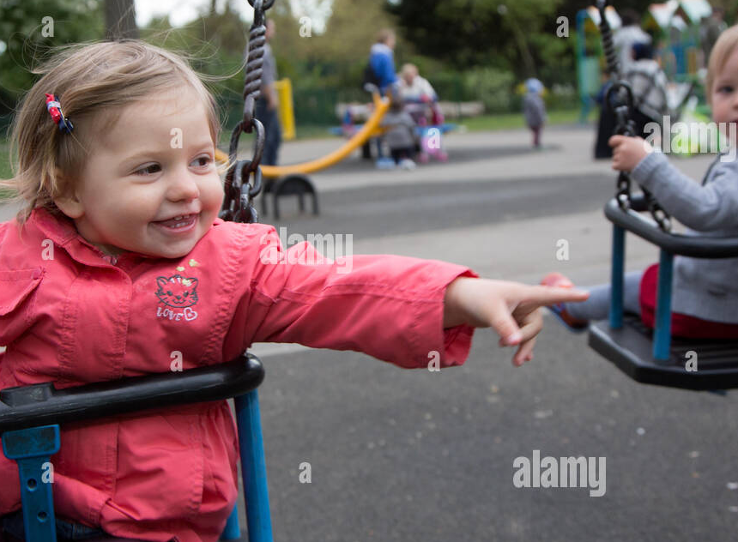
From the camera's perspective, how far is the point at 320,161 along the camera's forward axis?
10350mm

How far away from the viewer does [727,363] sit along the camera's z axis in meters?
2.83

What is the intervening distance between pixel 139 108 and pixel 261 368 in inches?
20.8

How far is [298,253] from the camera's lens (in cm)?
188

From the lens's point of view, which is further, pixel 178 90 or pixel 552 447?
pixel 552 447

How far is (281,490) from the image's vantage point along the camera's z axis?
3.43 m

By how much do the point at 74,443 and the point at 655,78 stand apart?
1184 cm

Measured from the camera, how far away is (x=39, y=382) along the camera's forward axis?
5.59ft

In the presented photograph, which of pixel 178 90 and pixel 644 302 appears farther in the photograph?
pixel 644 302

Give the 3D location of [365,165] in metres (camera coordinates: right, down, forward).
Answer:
(-0.05, -1.64, 15.40)

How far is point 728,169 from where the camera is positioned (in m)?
3.07

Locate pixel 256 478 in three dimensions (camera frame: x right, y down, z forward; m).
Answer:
(-0.21, 0.38, 1.78)

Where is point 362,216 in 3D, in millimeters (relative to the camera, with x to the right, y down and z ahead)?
(-64, -516, 9340)

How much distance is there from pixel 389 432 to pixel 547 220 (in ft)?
15.4

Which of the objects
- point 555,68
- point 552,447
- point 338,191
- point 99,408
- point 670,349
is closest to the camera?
point 99,408

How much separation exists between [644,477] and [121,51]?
242 cm

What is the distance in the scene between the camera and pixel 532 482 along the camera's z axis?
3.44 meters

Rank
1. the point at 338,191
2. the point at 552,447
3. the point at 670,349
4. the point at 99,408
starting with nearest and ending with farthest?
the point at 99,408 < the point at 670,349 < the point at 552,447 < the point at 338,191

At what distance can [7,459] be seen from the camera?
1.76 m

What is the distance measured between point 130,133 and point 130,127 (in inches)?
0.4

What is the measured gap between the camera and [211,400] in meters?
1.65

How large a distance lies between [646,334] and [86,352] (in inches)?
77.1

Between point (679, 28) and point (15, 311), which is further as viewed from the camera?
point (679, 28)
